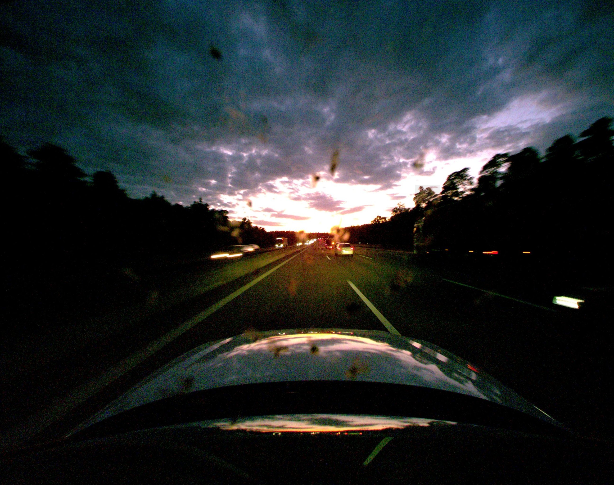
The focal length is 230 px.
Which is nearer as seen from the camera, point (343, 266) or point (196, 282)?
point (196, 282)

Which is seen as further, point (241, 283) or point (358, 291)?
point (241, 283)

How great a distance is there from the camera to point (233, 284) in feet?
28.1

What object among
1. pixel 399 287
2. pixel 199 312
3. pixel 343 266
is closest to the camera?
pixel 199 312

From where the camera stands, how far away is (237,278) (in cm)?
993

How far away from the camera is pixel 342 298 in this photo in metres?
6.26

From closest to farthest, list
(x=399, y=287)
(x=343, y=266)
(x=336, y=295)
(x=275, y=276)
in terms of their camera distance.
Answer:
(x=336, y=295) → (x=399, y=287) → (x=275, y=276) → (x=343, y=266)

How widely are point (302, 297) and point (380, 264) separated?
1009 centimetres

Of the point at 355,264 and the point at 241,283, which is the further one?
the point at 355,264

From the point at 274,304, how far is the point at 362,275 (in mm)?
5763

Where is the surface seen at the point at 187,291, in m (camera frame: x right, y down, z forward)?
(-3.44, 1.37, 6.39)

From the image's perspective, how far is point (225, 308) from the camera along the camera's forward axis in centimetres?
538

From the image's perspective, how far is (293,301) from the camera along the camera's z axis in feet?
19.8

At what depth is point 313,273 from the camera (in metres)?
11.2

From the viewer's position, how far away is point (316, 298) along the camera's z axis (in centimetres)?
627

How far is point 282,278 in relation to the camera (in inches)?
389

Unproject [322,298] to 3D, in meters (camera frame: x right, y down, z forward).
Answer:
(0.30, 1.54, 6.28)

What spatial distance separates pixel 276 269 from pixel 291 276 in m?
3.05

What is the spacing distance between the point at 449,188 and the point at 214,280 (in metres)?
75.0

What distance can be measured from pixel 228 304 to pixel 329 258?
51.1 ft

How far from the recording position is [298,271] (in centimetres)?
1200

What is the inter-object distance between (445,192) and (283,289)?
7346 centimetres

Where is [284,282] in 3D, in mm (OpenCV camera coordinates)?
(-1031, 1572, 8749)
